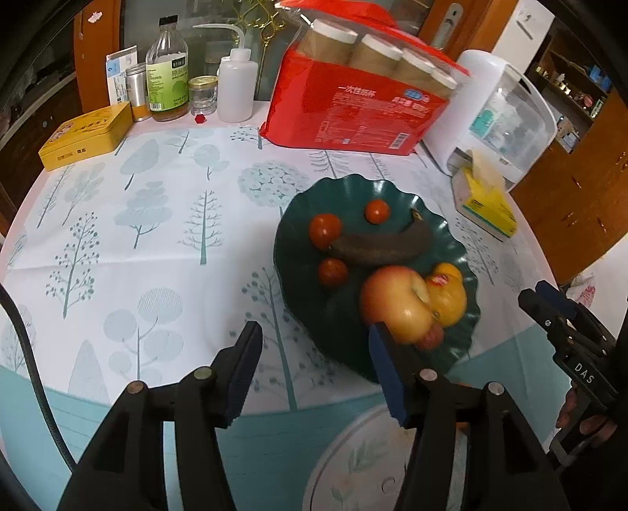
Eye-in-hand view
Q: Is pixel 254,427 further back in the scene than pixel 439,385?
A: yep
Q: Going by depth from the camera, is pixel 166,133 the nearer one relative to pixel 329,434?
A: nope
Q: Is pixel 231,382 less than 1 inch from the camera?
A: nope
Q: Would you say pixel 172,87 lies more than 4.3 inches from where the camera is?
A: yep
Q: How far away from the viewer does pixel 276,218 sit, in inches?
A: approximately 9.9 inches
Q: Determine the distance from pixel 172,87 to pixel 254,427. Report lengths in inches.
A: approximately 17.9 inches
